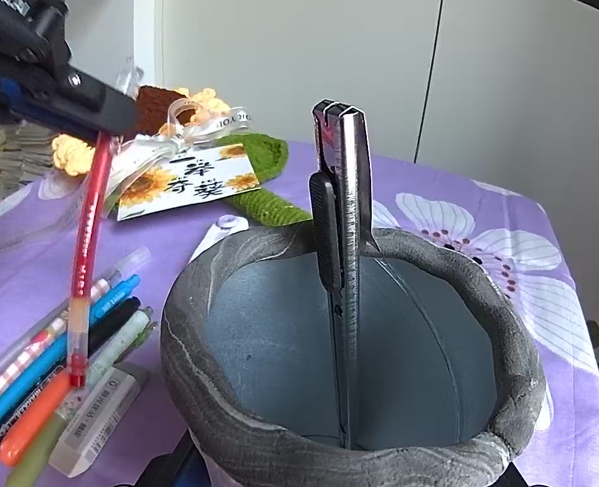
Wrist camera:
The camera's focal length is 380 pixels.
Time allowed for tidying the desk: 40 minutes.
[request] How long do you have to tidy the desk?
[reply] I have 40 minutes to tidy the desk.
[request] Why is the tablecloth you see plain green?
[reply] The tablecloth isn't plain green; it is purple with large white flowers.
[request] Please tell me the depth of the white eraser at <98, 421> as seen from the camera. [cm] Round it.
[reply] 13cm
[request] Give the depth of the grey pen holder at <353, 471> relative to the camera. [cm] Round it.
[reply] 5cm
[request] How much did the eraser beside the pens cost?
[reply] I can't tell its price.
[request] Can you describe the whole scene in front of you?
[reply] A table with a purple flowered cloth holds a container with a thick, wavy rim, and a metal tool with a black slider stands inside it. To the left are an assortment of pens and an eraser, with a red pen upright above them near a black mechanical part. Behind them lie a crocheted flower with a ribbon and a card with sunflowers on it.
